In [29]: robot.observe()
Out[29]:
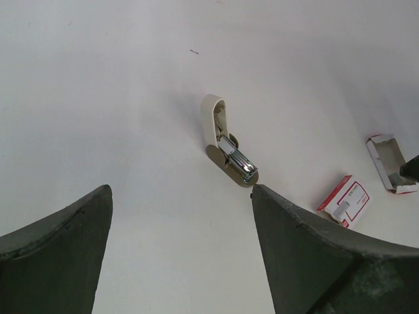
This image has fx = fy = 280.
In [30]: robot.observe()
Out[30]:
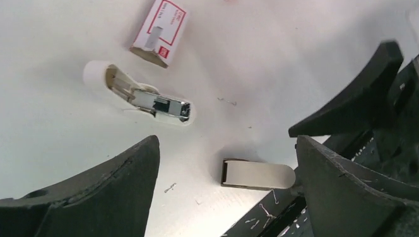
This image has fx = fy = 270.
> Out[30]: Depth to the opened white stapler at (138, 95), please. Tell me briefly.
243 millimeters or so.
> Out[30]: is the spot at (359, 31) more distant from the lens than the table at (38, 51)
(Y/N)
Y
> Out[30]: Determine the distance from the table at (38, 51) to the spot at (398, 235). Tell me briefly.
276 millimeters or so.
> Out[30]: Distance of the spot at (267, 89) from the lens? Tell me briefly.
Around 312 millimeters.
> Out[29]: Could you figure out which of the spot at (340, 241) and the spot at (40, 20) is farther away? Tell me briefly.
The spot at (40, 20) is the more distant one.
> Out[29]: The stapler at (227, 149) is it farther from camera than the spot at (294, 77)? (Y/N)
N
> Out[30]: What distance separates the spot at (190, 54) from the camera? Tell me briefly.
About 288 millimeters from the camera.
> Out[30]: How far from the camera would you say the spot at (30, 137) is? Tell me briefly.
Close to 229 millimeters.
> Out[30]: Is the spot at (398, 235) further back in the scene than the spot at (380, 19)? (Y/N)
N
